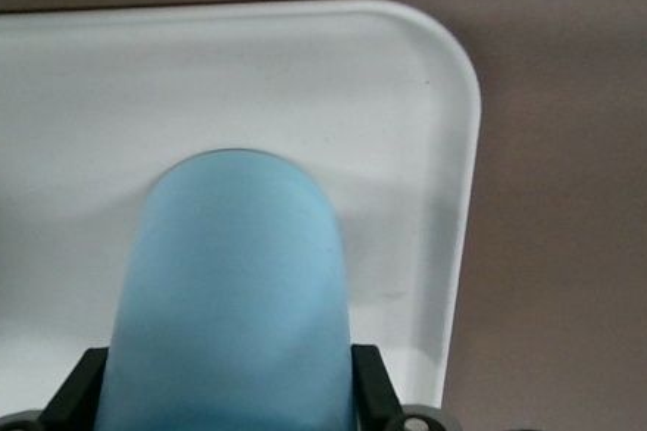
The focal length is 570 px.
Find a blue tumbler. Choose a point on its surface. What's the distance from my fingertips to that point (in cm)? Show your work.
Where the fingertips would meet: pixel (233, 370), depth ≈ 16.4 cm
Blue tumbler: pixel (227, 402), depth ≈ 10.9 cm
Forward = object depth − fingertip depth = 10.9 − 16.4 = -5.5 cm
Right of the fingertips ≈ 0.2 cm
Down from the fingertips ≈ -1.5 cm
Distance = √(forward² + right² + down²) = √((-5.5)² + 0.2² + (-1.5)²) = 5.7 cm
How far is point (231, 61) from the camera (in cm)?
16.4
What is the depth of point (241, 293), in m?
0.130
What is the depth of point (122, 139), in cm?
17.3
